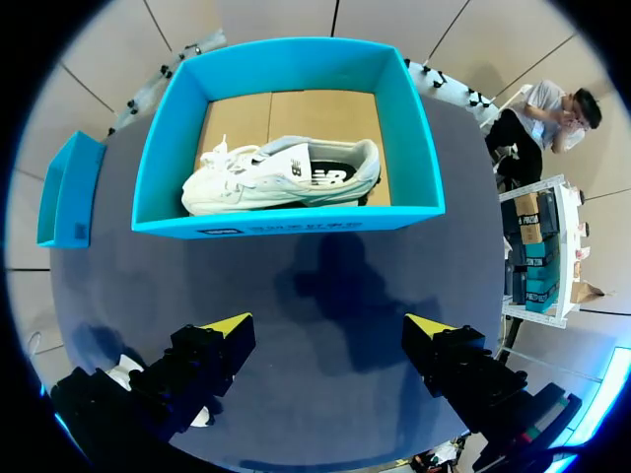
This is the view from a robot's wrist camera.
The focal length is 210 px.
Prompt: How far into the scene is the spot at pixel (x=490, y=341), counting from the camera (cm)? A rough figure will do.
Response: 36 centimetres

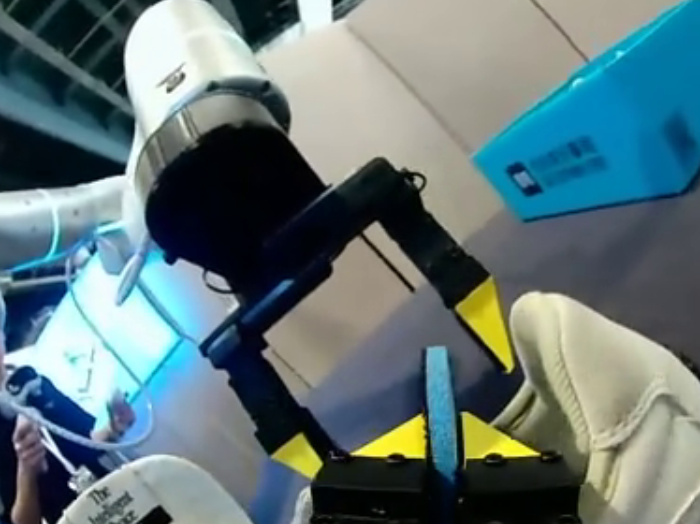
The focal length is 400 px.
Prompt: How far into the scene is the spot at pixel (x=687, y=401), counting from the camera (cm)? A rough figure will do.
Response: 7 centimetres

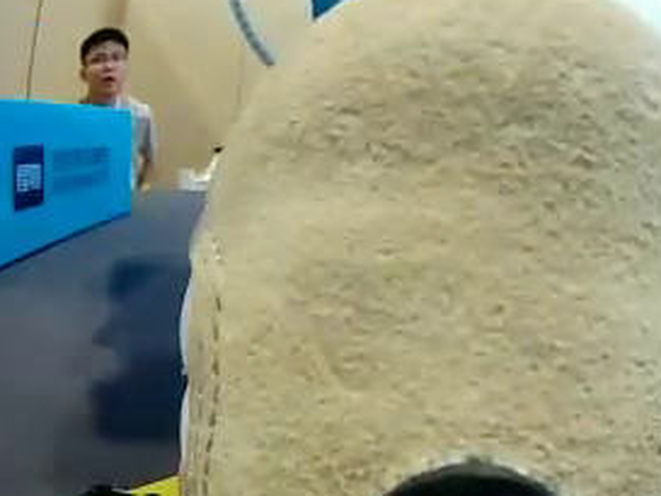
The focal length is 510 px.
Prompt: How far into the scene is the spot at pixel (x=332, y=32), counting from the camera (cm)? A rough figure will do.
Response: 6 centimetres

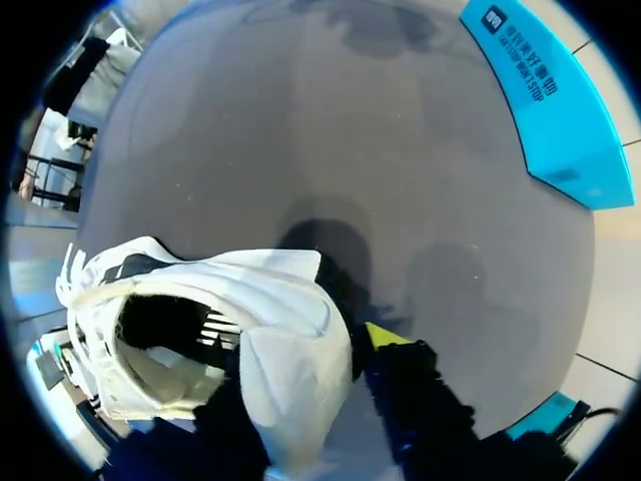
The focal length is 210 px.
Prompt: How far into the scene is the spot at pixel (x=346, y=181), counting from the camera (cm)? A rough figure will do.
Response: 15 centimetres

